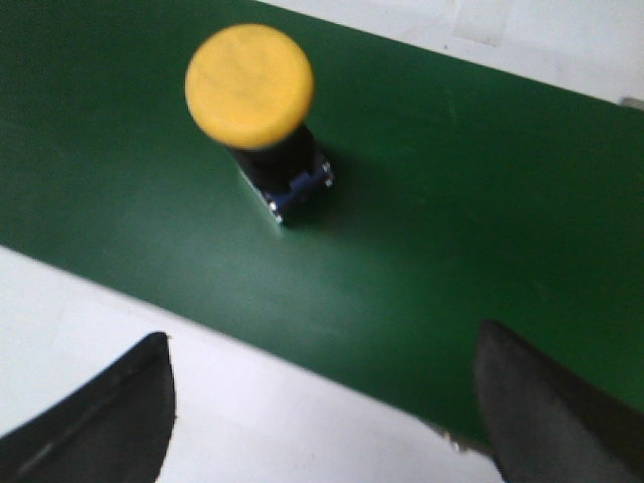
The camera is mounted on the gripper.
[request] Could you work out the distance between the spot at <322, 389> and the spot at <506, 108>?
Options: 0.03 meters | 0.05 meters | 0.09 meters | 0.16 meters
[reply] 0.16 meters
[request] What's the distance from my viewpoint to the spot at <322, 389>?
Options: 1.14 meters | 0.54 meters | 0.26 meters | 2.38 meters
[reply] 0.26 meters
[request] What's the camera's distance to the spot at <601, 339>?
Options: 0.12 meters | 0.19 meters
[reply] 0.19 meters
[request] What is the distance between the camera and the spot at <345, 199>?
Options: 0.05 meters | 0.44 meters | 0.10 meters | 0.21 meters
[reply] 0.21 meters
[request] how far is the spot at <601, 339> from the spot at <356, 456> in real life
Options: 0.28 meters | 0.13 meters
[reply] 0.13 meters
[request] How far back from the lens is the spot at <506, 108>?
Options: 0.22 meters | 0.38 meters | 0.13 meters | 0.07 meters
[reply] 0.22 meters
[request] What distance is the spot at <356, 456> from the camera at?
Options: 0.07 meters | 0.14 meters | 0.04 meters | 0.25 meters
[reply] 0.25 meters
